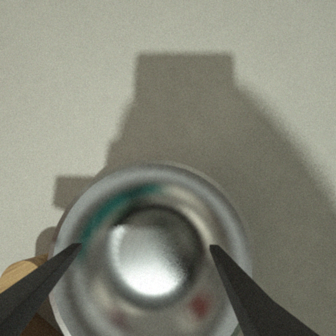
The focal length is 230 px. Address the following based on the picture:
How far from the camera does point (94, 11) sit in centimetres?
22.1

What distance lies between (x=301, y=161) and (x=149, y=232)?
0.137 meters

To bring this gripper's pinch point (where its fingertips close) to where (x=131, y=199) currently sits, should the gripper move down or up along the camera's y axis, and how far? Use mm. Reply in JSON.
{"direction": "up", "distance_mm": 27}

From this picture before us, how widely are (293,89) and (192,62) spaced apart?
9.3 cm

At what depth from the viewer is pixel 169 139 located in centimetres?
19.5

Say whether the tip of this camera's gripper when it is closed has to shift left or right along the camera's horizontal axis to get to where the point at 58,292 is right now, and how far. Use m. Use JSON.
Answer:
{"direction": "left", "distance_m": 0.052}

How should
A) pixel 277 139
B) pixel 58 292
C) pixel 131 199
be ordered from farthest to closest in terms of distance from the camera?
pixel 277 139, pixel 131 199, pixel 58 292

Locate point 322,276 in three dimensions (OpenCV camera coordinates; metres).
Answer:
(0.115, 0.081, 0.173)

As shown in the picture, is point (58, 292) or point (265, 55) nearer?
point (58, 292)

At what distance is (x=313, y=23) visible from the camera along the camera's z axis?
0.729 ft

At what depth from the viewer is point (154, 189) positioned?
0.174 meters

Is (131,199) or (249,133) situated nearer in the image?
(131,199)

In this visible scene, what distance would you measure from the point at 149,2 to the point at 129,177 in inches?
6.99

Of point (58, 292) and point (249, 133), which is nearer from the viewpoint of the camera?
point (58, 292)

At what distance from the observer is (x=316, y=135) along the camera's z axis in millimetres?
198

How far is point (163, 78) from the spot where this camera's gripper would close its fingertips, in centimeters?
14.3

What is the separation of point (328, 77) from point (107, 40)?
0.671ft

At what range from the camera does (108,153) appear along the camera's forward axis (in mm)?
191

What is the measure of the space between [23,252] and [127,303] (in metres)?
0.087

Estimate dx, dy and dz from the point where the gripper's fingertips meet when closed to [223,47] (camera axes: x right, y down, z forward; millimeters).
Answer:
(66, -163, 64)

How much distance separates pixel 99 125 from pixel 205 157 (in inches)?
3.66

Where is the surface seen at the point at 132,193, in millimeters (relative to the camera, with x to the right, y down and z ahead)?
(-26, 19, 173)

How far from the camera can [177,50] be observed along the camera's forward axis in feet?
0.700

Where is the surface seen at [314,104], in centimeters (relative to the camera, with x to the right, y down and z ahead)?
(12.9, -5.6, 20.4)

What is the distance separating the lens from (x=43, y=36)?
21.4 centimetres

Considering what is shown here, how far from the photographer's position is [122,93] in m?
0.203

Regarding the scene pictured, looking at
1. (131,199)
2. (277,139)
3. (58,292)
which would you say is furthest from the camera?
(277,139)
